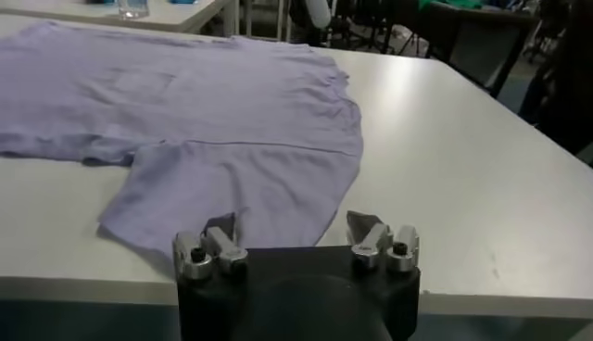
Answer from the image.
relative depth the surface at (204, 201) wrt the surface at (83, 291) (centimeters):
6.3
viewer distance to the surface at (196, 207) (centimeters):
24.6
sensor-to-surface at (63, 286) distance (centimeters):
18.7
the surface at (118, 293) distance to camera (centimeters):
19.0
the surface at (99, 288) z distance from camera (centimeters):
18.8
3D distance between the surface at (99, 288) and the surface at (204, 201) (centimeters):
9.2
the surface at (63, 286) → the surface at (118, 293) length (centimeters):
3.3
